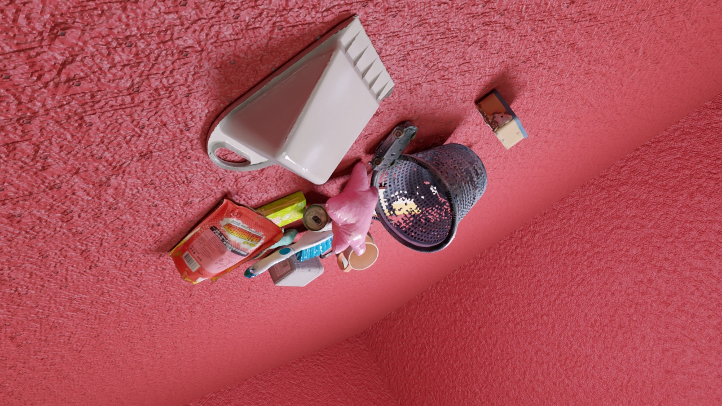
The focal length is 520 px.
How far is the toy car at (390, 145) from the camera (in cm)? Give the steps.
Endpoints: (413, 124), (372, 168)
Actual span ~ 11.9 cm
Apparent span = sqrt((413 - 372)**2 + (168 - 124)**2) = 60 px
Distance = focal length * actual span / apparent span = 520 * 11.9 / 60 = 103.1 cm
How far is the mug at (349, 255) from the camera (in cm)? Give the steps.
Endpoints: (340, 269), (376, 244)
Actual span ~ 12.1 cm
Apparent span = sqrt((376 - 340)**2 + (269 - 244)**2) = 44 px
Distance = focal length * actual span / apparent span = 520 * 12.1 / 44 = 143.0 cm
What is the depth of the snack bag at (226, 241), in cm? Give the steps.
Endpoints: (187, 281), (258, 213)
Actual span ~ 18.4 cm
Apparent span = sqrt((258 - 187)**2 + (281 - 213)**2) = 98 px
Distance = focal length * actual span / apparent span = 520 * 18.4 / 98 = 97.6 cm
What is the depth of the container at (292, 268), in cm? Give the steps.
Endpoints: (274, 283), (320, 259)
Actual span ~ 13.2 cm
Apparent span = sqrt((320 - 274)**2 + (283 - 259)**2) = 52 px
Distance = focal length * actual span / apparent span = 520 * 13.2 / 52 = 132.0 cm
